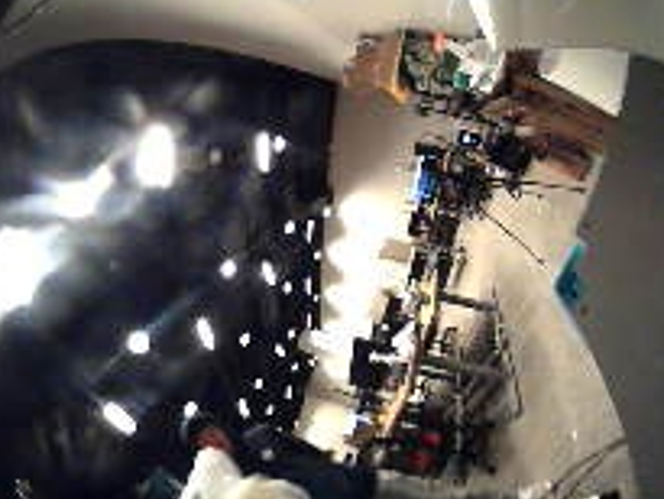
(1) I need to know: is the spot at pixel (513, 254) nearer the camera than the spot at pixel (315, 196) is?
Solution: yes
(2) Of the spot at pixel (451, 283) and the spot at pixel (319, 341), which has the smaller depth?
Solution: the spot at pixel (451, 283)
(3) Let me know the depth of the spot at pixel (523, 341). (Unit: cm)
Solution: 137 cm
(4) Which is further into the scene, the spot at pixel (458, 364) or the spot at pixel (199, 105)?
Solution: the spot at pixel (199, 105)
